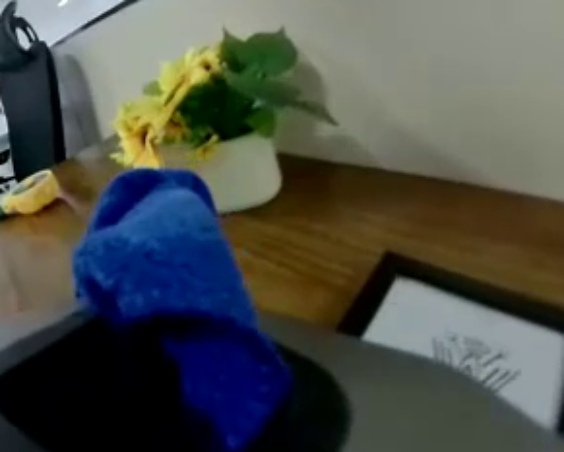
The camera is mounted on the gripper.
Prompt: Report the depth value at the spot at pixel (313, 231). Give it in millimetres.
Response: About 283 mm

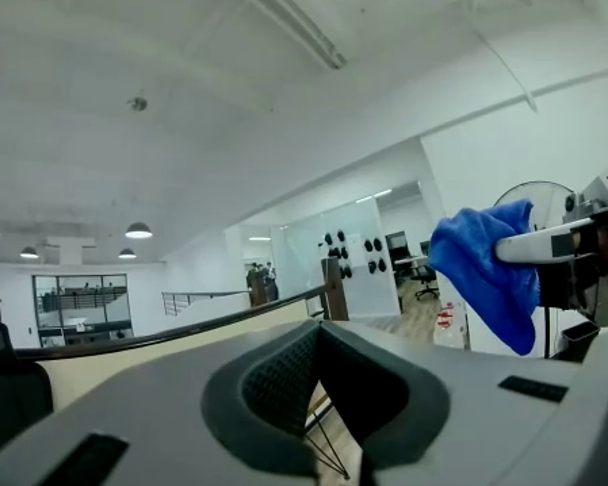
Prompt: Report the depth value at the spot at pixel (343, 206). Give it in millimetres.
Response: About 4297 mm

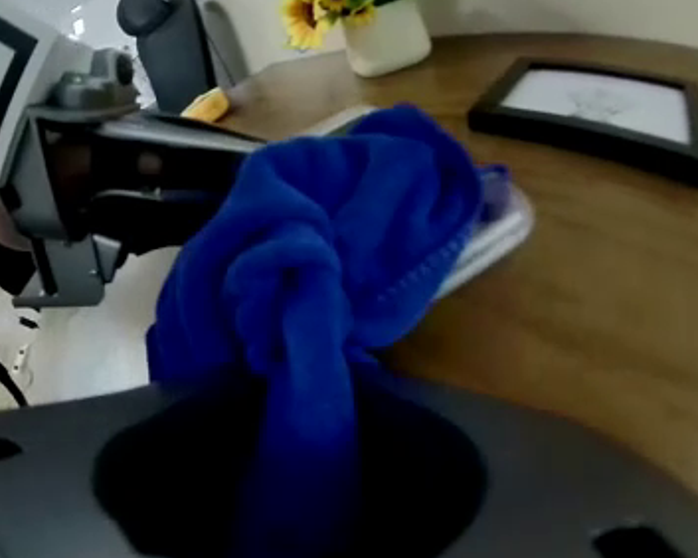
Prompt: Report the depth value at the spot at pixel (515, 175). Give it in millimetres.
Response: About 158 mm

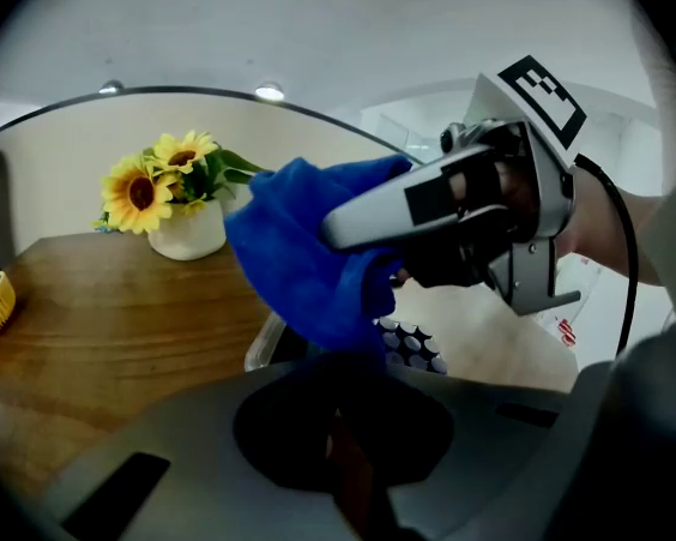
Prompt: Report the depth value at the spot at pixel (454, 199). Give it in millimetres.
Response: About 76 mm

